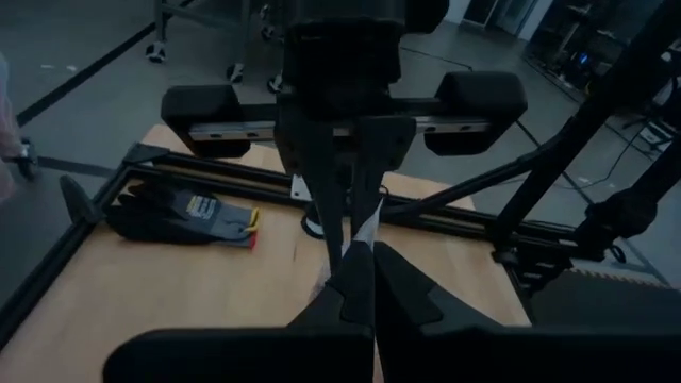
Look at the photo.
Work out how long the dark glove at [168, 214] is. Round it. Tell me briefly.

Looks like 22 centimetres.

Let me know the depth of the dark glove at [168, 214]. Round it. Tell me briefly.

It's about 54 centimetres away.

